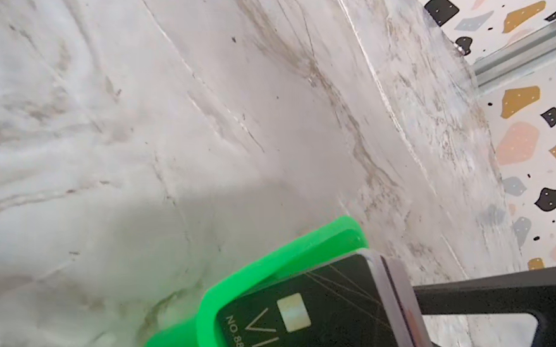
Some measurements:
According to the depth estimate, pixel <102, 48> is 150 mm from the camera.
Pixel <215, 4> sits 215 mm from the camera.
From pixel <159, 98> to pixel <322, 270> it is 86 mm.
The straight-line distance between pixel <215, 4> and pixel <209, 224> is 107 mm.
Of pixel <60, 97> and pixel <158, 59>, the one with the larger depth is pixel <158, 59>.
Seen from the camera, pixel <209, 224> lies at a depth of 161 mm.
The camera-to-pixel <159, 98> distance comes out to 163 mm.
